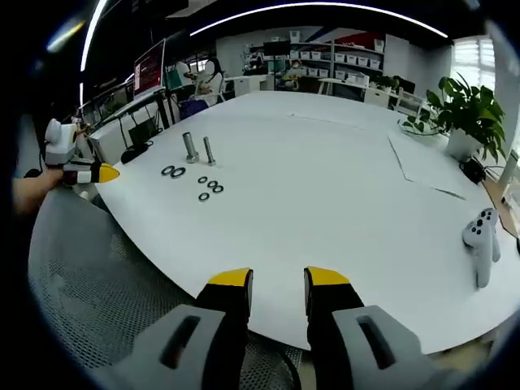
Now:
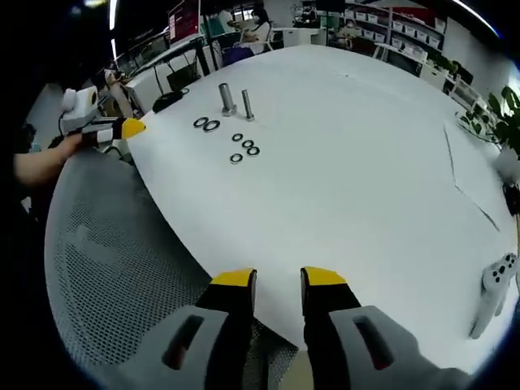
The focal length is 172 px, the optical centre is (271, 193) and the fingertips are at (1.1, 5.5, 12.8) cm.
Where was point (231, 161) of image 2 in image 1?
[199, 199]
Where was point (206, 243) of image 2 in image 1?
[187, 270]
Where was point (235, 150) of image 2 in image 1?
[202, 190]
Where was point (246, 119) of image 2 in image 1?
[208, 164]
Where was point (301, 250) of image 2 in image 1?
[283, 261]
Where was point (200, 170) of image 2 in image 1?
[172, 210]
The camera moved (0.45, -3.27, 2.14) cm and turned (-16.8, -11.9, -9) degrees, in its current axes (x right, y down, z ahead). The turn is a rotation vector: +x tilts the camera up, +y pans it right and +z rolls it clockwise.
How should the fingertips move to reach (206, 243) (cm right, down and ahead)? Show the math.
Match in image 1: (187, 270)
Lens distortion: too large to triangulate
Depth by eye ≈ 17.8 cm
Right of the camera ≈ -7.3 cm
Down from the camera ≈ 5.6 cm
From the fingertips = (right, down, depth) - fingertips = (-7.3, 5.6, 17.8) - (1.1, 5.5, 12.8) = (-8.4, 0.1, 5.0) cm
Would closing now pinch that exact spot? no
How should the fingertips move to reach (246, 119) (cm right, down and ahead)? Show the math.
Match in image 1: (208, 164)
Lens distortion: too large to triangulate
Depth by eye ≈ 29.3 cm
Right of the camera ≈ -4.6 cm
Down from the camera ≈ -13.6 cm
From the fingertips = (right, down, depth) - fingertips = (-4.6, -13.6, 29.3) - (1.1, 5.5, 12.8) = (-5.7, -19.1, 16.5) cm
Would closing now pinch that exact spot? no
